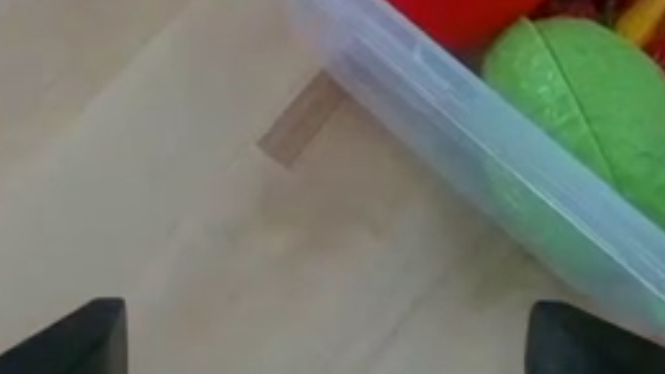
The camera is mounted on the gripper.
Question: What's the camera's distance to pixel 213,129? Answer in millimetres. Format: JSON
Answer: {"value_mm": 236}

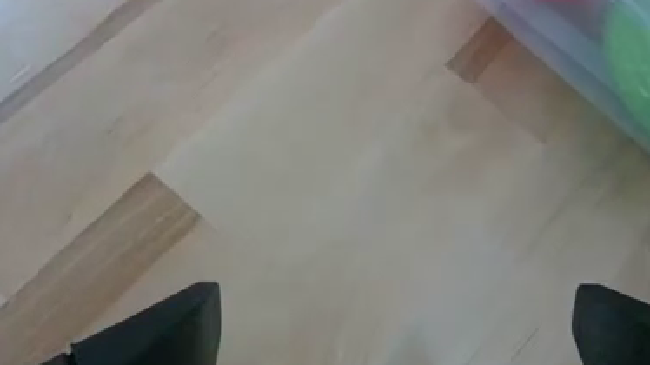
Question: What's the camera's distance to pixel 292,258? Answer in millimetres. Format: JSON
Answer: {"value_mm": 171}

